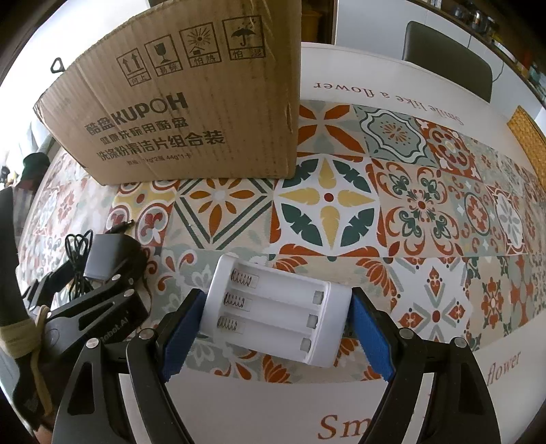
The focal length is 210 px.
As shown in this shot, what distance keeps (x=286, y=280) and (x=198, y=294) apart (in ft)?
0.155

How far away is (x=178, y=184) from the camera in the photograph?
7.17 inches

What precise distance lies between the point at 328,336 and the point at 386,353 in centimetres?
3.8

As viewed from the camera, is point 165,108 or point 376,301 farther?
point 376,301

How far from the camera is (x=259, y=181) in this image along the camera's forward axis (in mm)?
176

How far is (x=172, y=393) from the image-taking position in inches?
4.43

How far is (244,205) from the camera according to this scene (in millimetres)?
168

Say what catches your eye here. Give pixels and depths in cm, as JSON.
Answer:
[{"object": "bench", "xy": [423, 204], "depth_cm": 16.0}, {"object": "white three-slot battery holder", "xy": [273, 307], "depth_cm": 10.6}]

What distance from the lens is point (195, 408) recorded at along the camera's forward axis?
10.8 centimetres

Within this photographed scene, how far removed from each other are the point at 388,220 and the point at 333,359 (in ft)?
0.386

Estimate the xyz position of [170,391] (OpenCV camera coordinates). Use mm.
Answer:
(-82, 121, 113)

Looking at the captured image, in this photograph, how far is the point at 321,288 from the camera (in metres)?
0.109

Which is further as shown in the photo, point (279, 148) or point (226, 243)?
point (226, 243)

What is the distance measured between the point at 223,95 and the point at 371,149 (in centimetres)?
15.5

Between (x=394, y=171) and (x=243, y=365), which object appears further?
(x=394, y=171)

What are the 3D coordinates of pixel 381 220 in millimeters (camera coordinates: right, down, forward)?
(85, -12, 157)

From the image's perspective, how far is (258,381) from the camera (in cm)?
11.8

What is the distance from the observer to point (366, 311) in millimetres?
88
